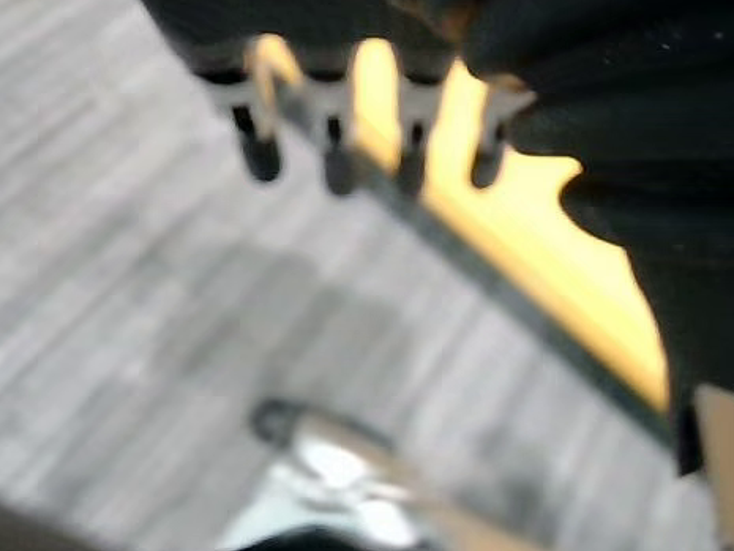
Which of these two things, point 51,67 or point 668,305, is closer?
point 668,305

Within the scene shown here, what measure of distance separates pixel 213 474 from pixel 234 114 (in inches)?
18.90

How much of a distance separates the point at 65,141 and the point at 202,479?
41.8 centimetres

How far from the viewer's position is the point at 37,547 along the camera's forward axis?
4.01 inches

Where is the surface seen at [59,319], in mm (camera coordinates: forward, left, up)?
(502, 330, -48)

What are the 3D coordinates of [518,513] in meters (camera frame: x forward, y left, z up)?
(0.607, -0.194, -0.305)

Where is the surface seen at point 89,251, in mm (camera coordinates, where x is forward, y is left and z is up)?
(528, 312, 26)

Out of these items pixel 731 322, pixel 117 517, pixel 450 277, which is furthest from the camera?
pixel 450 277

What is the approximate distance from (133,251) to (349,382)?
0.974 feet

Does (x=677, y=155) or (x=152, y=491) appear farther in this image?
(x=152, y=491)

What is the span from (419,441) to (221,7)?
1.891 ft

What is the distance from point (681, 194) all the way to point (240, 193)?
571 mm

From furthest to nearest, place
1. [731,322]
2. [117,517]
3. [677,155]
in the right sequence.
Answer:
[117,517] → [731,322] → [677,155]

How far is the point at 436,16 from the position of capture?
0.07 meters

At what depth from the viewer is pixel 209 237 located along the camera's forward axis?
573mm

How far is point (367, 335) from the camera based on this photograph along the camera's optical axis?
1.977 feet

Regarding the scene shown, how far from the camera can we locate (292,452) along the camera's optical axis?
539mm

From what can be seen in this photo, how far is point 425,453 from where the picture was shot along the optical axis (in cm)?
58.8

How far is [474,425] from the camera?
24.33 inches

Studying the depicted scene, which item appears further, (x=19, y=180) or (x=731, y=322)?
(x=19, y=180)

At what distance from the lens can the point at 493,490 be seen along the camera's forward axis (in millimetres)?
604

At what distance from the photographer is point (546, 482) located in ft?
2.07

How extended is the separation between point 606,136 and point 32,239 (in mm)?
599
